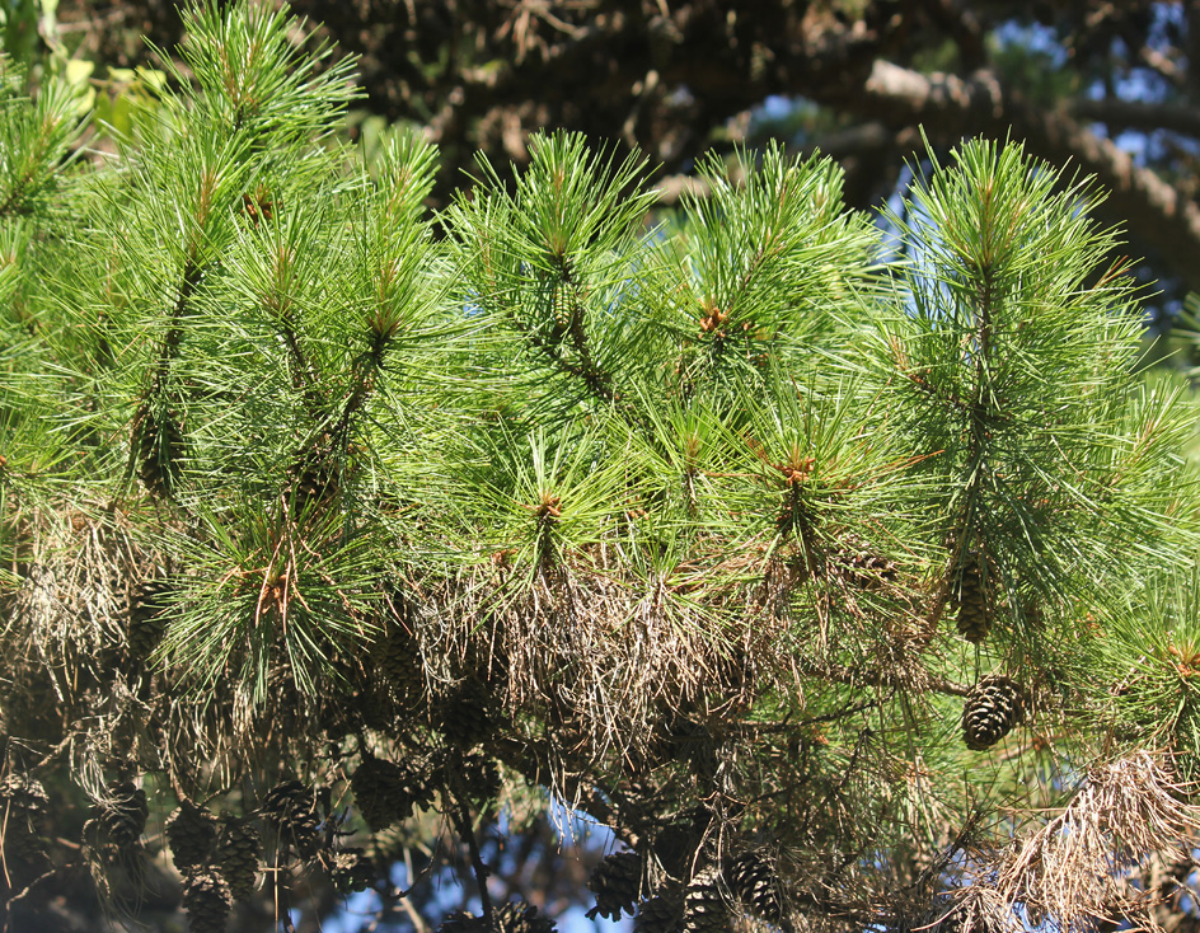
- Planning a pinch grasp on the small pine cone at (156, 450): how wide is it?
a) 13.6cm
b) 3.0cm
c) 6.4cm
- b
